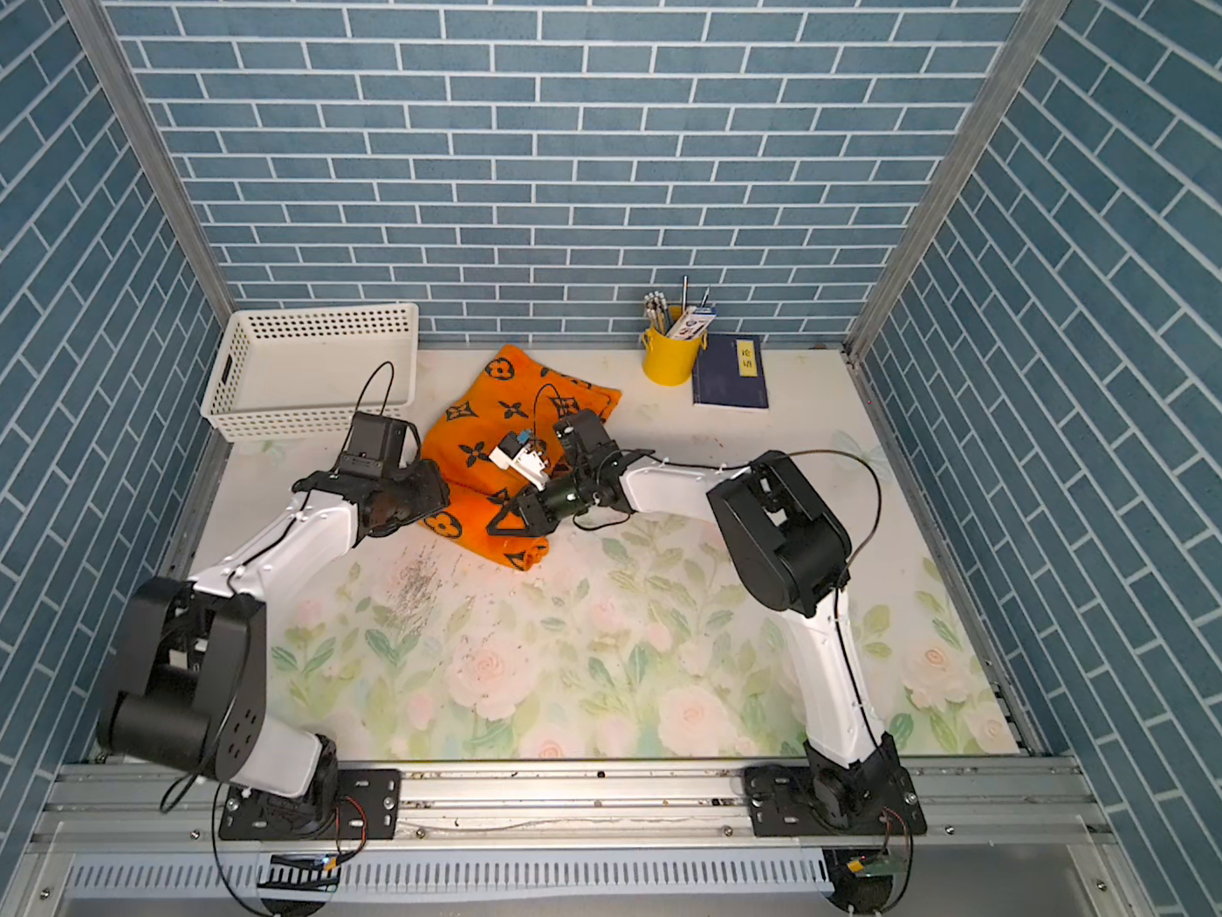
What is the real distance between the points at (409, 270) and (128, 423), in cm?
49.5
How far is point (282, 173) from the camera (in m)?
0.988
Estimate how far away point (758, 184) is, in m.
1.003
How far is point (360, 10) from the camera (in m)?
0.819
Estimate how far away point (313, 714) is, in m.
0.816
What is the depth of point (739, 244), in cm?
109.3
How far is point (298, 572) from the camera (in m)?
0.556
